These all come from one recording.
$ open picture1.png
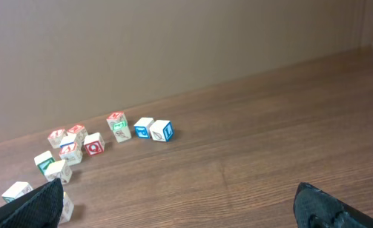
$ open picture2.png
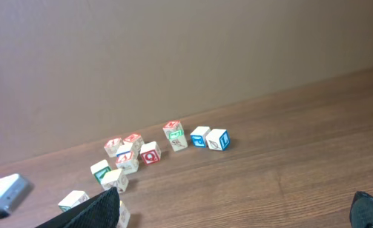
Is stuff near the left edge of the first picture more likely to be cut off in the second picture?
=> no
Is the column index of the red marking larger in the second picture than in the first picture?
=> yes
